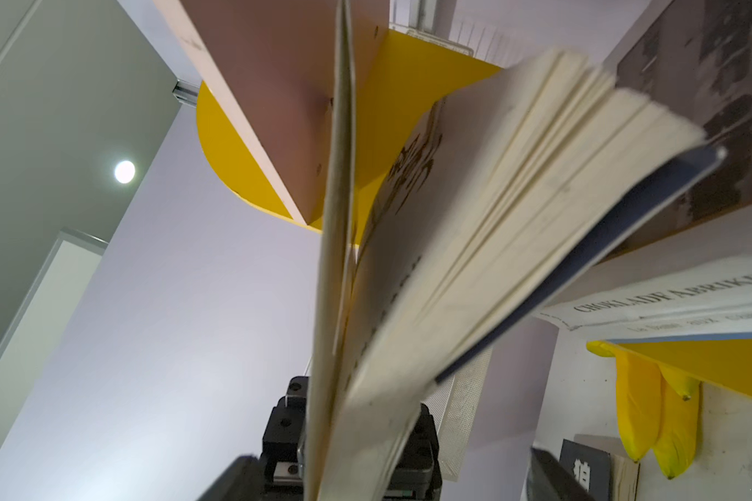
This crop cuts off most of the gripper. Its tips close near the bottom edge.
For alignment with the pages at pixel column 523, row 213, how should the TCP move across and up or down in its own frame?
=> right 2.5 cm, up 6.4 cm
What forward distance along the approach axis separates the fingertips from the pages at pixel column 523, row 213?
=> 0.5 cm
